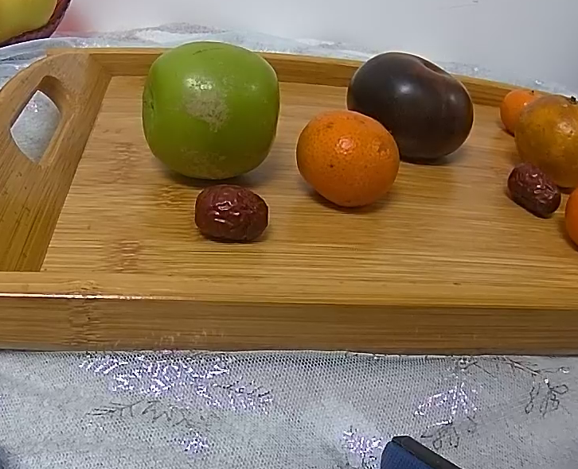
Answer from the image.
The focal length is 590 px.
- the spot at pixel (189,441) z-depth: 151 millimetres
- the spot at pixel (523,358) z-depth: 187 millimetres
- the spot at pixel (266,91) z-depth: 233 millimetres
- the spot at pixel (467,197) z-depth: 277 millimetres
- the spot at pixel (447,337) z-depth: 180 millimetres
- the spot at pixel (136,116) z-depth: 309 millimetres
